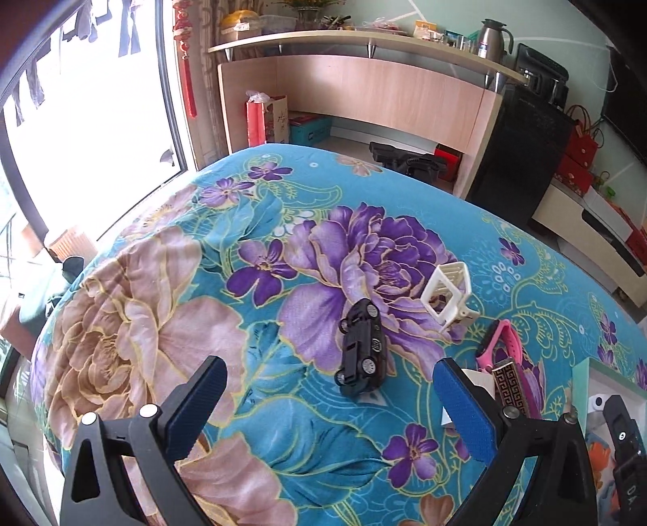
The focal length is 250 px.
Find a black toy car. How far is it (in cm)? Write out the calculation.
Location: (362, 348)
Edges: (342, 347), (387, 351)
Size in the image = √((387 - 342)² + (351 - 347)²) = 45 px
Actual size ≈ 3.2 cm
Depth = focal length × actual size / size in the image = 250 × 3.2 / 45 = 17.8 cm
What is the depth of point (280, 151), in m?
0.38
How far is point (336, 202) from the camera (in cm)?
29.6
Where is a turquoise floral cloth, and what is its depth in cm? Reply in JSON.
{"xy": [283, 445], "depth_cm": 13.9}
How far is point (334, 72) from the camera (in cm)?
97.9
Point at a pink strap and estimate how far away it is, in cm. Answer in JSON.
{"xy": [500, 344], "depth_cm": 19.4}
